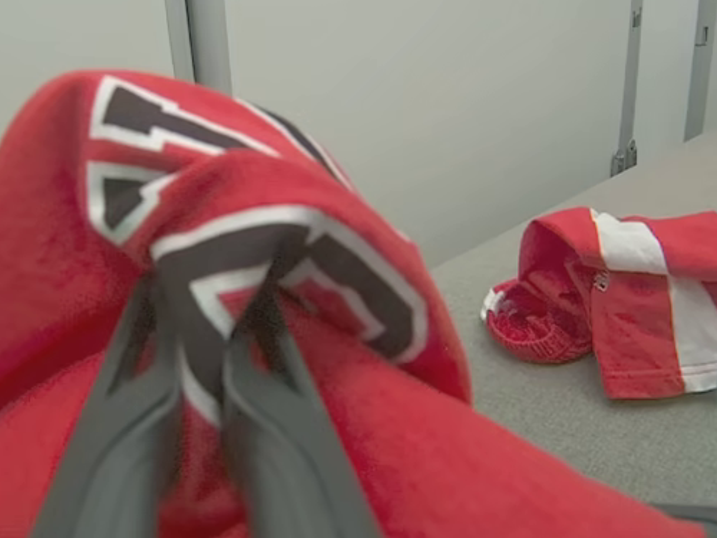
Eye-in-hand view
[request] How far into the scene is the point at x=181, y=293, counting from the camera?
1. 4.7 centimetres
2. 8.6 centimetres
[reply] 2.
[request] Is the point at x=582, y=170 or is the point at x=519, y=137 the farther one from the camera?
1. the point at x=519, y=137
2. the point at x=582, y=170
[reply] 2.
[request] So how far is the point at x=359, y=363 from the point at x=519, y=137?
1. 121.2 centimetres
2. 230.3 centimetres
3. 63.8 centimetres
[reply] 1.
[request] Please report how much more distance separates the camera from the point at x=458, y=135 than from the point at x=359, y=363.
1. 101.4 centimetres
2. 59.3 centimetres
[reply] 1.
